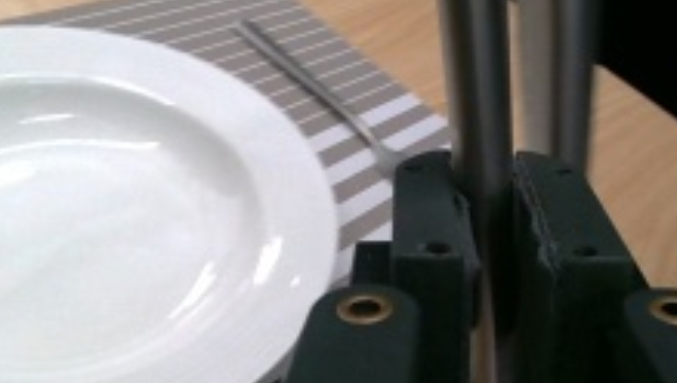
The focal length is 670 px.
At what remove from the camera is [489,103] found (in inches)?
3.59

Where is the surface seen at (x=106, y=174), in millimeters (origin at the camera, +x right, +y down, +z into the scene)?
(-100, -7, 314)

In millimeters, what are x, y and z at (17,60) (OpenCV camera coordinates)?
(-138, -57, 319)

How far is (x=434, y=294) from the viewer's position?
0.255 feet

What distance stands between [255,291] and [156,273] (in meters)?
0.047

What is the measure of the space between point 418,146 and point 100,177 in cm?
16.6

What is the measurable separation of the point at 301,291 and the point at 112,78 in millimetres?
141

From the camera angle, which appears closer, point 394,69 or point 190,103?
point 190,103

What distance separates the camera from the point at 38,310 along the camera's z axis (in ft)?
0.866

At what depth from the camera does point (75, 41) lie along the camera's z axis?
0.332 meters

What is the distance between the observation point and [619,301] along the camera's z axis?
7.4 centimetres

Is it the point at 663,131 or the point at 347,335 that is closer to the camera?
the point at 347,335

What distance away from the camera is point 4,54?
319mm

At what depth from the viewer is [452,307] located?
78mm

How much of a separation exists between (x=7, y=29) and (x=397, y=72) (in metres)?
0.212

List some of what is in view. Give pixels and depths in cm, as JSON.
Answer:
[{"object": "white plate", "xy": [17, 205], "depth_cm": 29.6}, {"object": "single utensil", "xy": [310, 81], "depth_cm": 39.9}]

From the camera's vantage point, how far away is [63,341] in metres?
0.256
